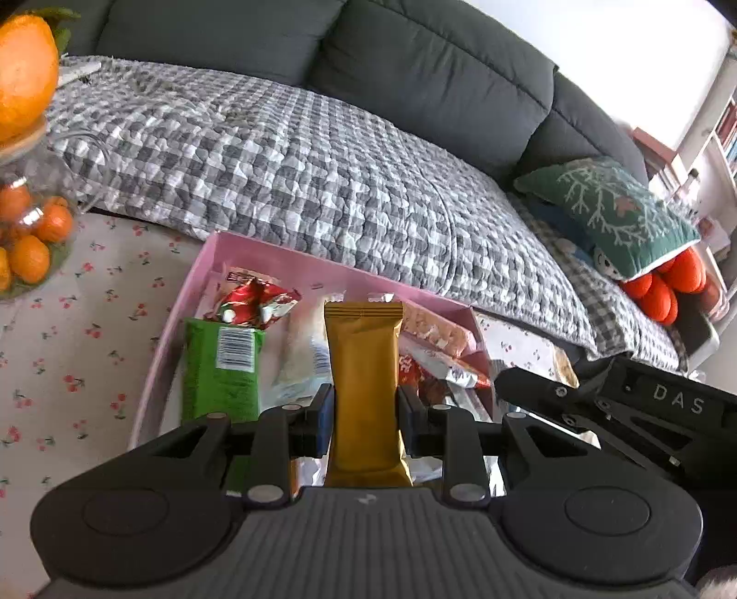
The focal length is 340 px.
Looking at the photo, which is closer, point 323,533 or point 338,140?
point 323,533

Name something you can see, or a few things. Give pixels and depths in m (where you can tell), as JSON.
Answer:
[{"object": "big orange", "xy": [23, 69]}, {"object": "gold bar", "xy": [364, 369], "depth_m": 0.142}, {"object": "green pack", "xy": [221, 369], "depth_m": 0.174}, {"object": "pink box", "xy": [194, 277], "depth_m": 0.213}, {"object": "desk", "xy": [69, 360]}, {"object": "sofa", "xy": [415, 69], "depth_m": 0.602}]

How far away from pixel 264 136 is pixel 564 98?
898mm

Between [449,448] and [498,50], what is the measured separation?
924mm

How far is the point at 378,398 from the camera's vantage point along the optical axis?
0.447 feet

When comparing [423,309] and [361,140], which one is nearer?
[423,309]

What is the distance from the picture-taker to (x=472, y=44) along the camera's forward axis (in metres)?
0.601

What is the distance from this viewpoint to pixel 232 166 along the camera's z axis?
284 mm

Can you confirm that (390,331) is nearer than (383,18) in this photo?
Yes

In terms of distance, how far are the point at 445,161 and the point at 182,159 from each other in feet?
1.795

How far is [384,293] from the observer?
0.989 ft

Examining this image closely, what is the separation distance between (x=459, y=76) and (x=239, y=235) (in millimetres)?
679

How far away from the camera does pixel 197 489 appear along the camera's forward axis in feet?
0.186

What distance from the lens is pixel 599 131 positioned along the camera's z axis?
75.7cm

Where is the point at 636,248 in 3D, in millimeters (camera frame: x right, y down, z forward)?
(543, -130, 518)

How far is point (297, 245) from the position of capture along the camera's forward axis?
0.997 feet

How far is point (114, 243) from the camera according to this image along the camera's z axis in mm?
243

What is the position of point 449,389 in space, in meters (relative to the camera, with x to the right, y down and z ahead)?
(0.060, 0.055, 0.237)
